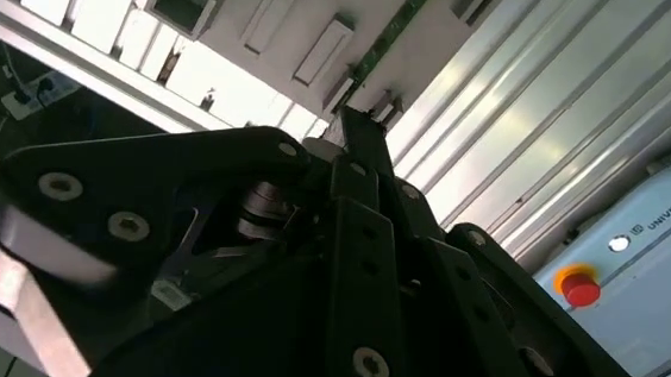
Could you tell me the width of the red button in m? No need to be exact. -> 0.03 metres
